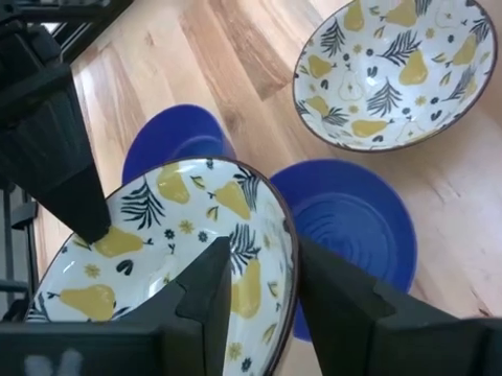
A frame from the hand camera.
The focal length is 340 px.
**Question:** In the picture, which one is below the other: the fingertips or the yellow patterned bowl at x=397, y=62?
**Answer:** the fingertips

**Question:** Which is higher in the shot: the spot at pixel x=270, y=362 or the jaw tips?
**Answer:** the jaw tips

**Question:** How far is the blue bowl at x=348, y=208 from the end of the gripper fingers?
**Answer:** 6.7 inches

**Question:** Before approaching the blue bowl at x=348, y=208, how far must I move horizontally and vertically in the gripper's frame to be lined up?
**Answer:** 3.1 inches to the right; 1.9 inches down

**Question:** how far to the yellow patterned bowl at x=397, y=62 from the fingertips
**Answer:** 8.7 inches

